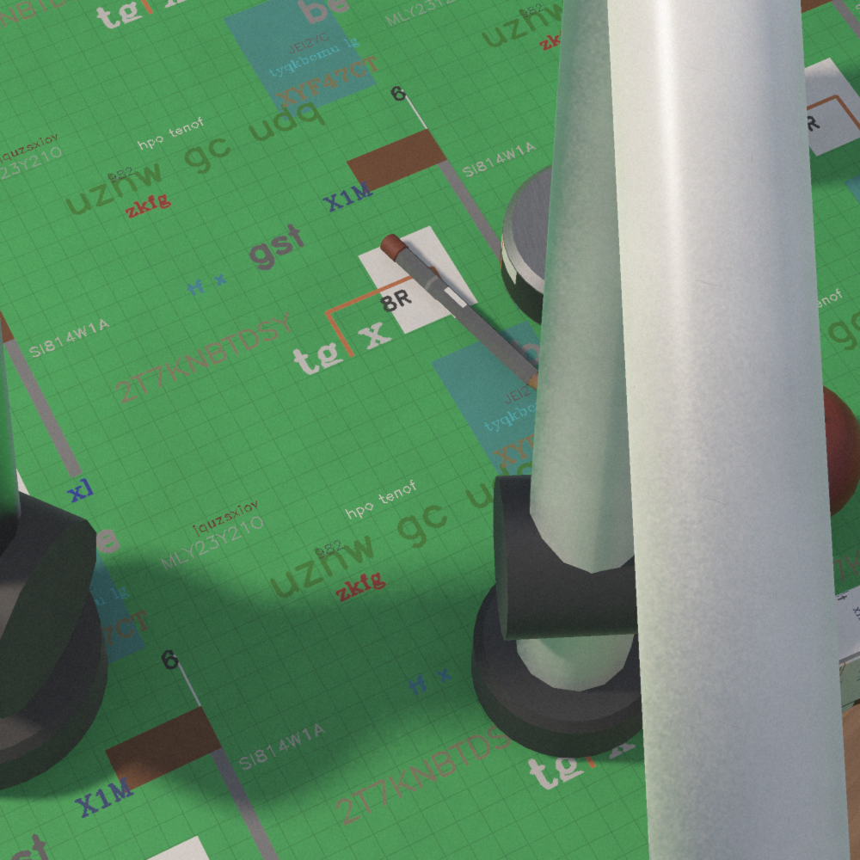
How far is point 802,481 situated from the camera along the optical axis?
55.5 cm

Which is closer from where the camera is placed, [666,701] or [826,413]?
[666,701]

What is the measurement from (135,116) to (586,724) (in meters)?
0.395

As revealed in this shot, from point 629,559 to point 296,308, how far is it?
0.279m

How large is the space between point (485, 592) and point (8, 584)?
24.1 centimetres

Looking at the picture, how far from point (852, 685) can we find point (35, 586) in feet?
1.115

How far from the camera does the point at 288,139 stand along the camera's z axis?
44.83 inches

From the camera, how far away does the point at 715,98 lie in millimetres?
559

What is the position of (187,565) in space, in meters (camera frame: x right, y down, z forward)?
(-0.107, 0.060, 1.024)

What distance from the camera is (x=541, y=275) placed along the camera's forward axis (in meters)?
1.061

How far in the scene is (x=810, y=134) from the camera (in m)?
1.147

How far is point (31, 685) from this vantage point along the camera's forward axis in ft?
3.006

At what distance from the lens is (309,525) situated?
1035 mm

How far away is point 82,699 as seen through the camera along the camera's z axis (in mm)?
957

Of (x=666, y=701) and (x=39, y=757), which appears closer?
(x=666, y=701)

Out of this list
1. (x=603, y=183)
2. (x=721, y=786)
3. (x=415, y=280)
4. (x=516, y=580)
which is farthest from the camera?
(x=415, y=280)

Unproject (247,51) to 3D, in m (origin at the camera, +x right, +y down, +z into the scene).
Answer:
(-0.092, -0.190, 1.165)
